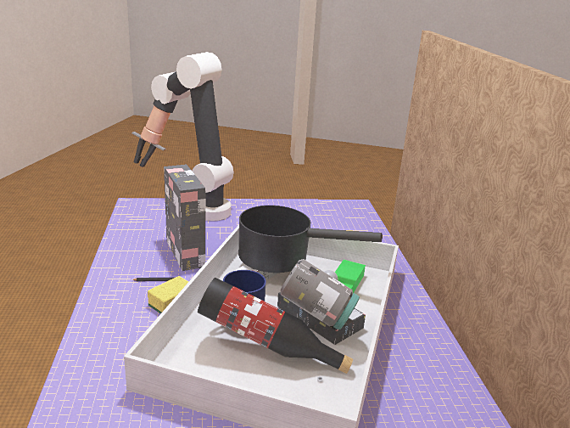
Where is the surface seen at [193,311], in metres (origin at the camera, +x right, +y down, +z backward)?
(-0.197, 0.210, -1.177)

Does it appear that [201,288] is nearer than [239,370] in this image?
No

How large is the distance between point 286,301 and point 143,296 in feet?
1.056

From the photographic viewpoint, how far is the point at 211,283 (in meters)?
1.031

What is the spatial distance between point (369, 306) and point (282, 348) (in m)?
0.304

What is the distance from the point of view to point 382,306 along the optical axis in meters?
1.111

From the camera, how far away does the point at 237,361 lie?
104.1cm

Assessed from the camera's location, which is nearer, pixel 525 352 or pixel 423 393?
pixel 423 393

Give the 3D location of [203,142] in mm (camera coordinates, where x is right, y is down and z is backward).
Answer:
(-228, -199, -1515)

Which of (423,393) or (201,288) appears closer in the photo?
(423,393)

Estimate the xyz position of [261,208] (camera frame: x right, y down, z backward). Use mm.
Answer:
(-58, -14, -1360)

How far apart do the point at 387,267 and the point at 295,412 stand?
0.600 metres

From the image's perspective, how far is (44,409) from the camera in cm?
90.2

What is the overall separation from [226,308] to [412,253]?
81.9 centimetres

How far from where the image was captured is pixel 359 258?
1.394m

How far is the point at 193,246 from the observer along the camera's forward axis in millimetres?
1312

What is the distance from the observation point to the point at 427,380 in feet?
3.399

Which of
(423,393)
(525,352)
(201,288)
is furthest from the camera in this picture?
(201,288)

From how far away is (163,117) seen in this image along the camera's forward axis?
65.34 inches

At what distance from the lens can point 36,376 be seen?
77.55 inches

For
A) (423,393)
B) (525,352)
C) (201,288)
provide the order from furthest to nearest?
1. (201,288)
2. (525,352)
3. (423,393)

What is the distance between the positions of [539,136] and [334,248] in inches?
21.88

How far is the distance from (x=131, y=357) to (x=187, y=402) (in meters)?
0.124
